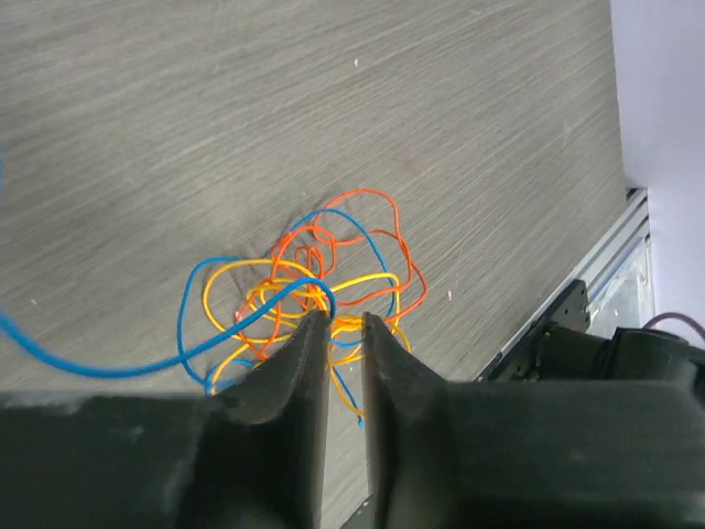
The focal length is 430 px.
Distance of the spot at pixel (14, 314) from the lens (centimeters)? It's roughly 18.2 centimeters from the lens.
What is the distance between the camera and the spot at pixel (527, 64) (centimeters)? 38.7 centimeters from the camera.
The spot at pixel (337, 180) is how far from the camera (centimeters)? 27.6 centimeters.
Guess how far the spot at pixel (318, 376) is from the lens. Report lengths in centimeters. I'd estimate 9.4 centimeters.
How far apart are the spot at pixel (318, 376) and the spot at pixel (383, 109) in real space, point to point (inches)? Roughly 9.4 inches.
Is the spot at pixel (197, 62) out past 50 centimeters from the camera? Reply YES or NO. NO
